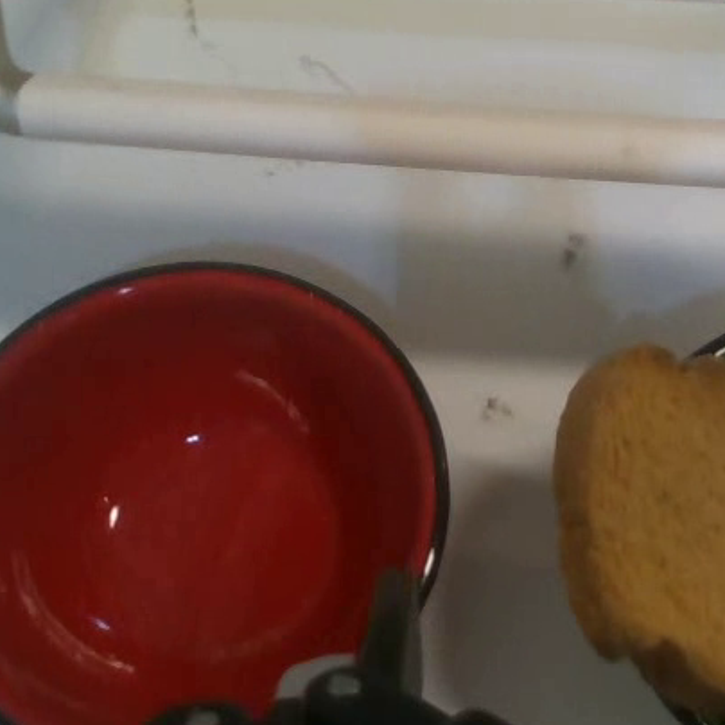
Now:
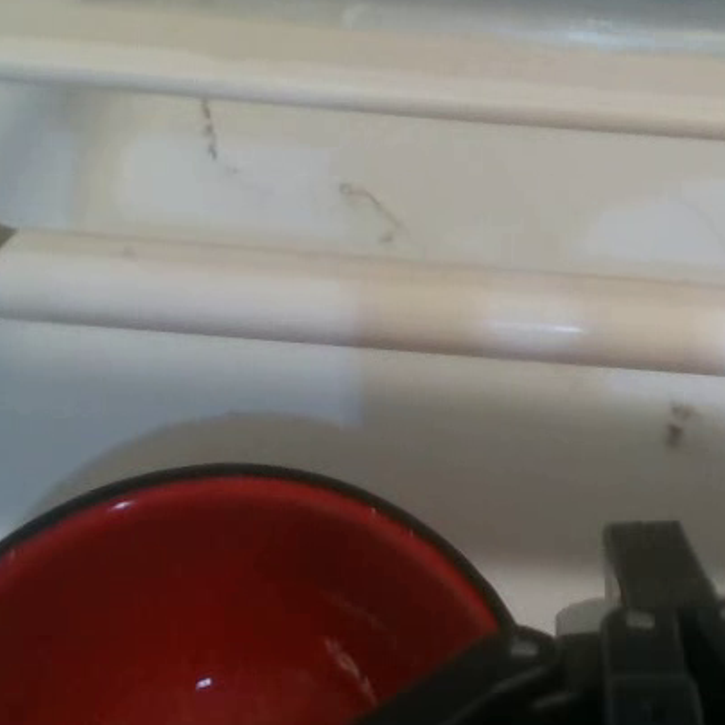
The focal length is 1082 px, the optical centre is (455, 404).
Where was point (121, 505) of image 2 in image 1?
[125, 290]
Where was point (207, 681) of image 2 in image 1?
[195, 437]
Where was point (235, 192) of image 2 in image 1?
[213, 64]
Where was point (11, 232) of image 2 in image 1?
[31, 75]
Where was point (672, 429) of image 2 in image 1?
[568, 253]
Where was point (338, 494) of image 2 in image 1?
[284, 282]
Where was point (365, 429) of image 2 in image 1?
[319, 255]
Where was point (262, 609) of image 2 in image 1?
[234, 381]
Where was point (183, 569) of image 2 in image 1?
[171, 346]
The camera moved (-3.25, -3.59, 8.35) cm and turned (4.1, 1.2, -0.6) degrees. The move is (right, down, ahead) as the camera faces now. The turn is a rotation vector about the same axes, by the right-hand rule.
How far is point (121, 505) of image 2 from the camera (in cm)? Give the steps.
Same point in image 1: (125, 290)
Lens distortion: small
With the camera's turn undone = (125, 290) rotated by (-4.1, -1.2, 0.6) degrees = (103, 364)
Shift in y = 364 - 505 = -141 px
Pixels from centre = 364 - 404 = -40 px
Depth = (focal length * move down - pixels from centre * move ahead) / shift = (1082 * (-3.59) - (-40) * 8.35) / (-141) = (-3884.38 - (-334)) / (-141) = -3550.38 / (-141) = 25.2 cm
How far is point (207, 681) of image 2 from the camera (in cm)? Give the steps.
Same point in image 1: (195, 437)
Lens distortion: small
With the camera's turn undone = (195, 437) rotated by (-4.1, -1.2, 0.6) degrees = (169, 512)
Shift in y = 512 - 681 = -169 px
Pixels from centre = 512 - 404 = 108 px
Depth = (focal length * move down - pixels from centre * move ahead) / shift = (1082 * (-3.59) - 108 * 8.35) / (-169) = (-3884.38 - 901.8) / (-169) = -4786.18 / (-169) = 28.3 cm
